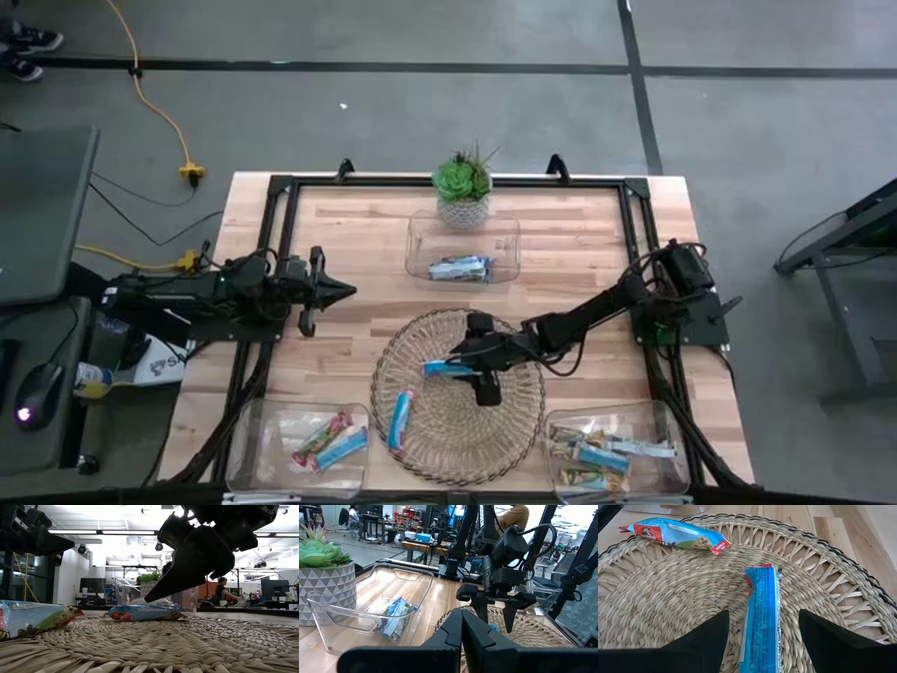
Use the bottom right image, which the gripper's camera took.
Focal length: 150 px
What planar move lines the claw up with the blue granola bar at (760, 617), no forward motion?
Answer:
left 0.2 cm, down 0.7 cm
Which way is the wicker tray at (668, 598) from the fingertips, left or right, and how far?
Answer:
left 9.7 cm
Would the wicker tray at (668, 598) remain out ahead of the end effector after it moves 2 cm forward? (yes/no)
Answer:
yes
